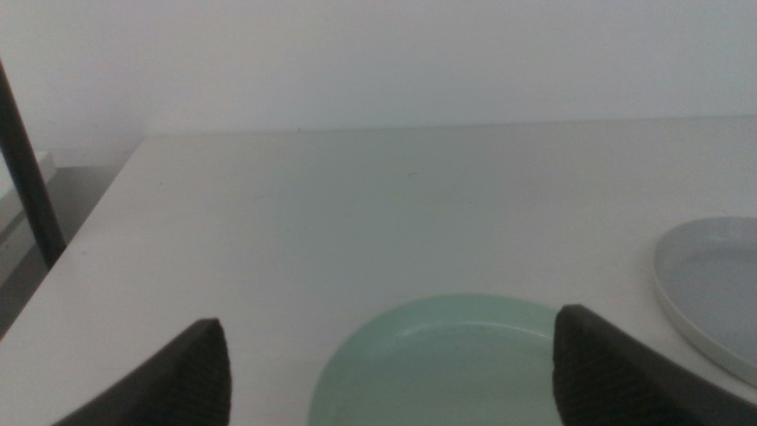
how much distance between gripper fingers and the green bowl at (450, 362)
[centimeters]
20.4 centimeters.
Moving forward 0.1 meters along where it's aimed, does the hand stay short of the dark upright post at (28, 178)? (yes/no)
Yes
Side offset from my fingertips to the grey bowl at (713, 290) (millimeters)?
I'd say 225 millimeters right.
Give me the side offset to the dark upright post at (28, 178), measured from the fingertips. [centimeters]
27.2 centimeters left or so.
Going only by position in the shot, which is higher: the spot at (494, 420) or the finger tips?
In the shot, the finger tips appear higher than the spot at (494, 420).
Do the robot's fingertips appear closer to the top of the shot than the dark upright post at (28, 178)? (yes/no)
No.
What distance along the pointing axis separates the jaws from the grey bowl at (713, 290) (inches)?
Roughly 8.8 inches.
